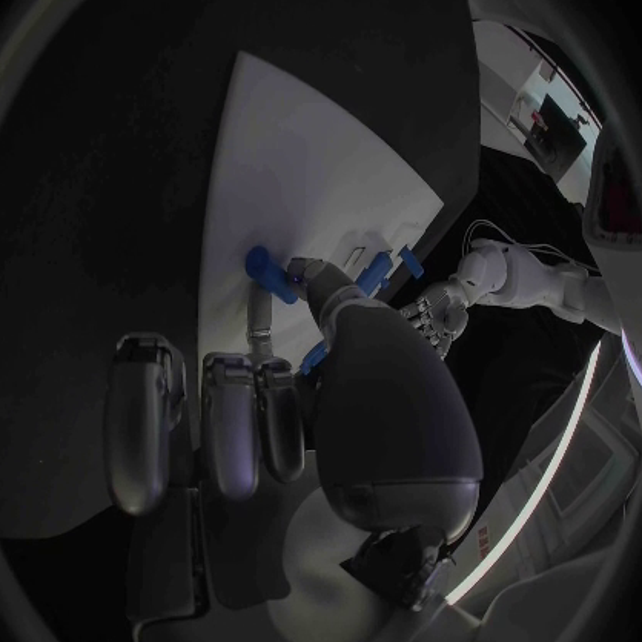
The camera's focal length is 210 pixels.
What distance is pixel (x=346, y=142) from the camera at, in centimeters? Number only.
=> 9.2
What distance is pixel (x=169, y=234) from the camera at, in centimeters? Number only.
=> 6.6
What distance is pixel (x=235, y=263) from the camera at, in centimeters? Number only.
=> 10.1
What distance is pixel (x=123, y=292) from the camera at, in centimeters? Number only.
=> 6.3
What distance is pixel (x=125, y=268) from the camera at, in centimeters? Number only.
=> 5.8
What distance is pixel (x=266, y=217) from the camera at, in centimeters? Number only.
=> 9.4
